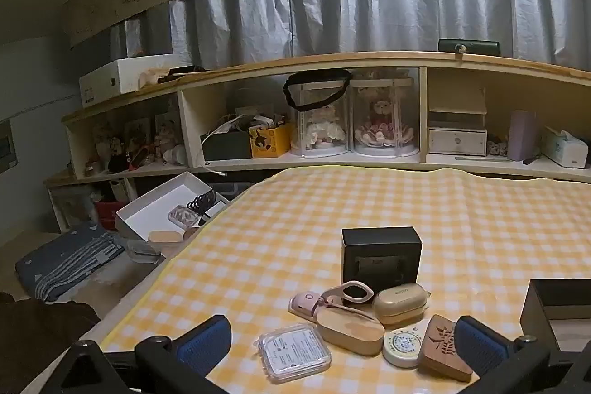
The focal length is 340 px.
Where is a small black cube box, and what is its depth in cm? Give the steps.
Position in the image: (381, 260)
Edges: (342, 260), (420, 260)
Span in the image = 420 - 342 = 78 px
Real span ≈ 10.7 cm
Depth = focal length * real span / span in the image = 340 * 10.7 / 78 = 46.6 cm
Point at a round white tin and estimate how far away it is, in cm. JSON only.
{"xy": [402, 347], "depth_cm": 38.2}
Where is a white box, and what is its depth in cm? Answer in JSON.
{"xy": [162, 208], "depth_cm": 87.1}
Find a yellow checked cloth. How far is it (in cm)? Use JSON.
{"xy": [479, 217], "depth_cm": 66.3}
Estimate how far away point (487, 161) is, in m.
0.873
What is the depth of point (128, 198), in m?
1.138
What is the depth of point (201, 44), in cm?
110.1
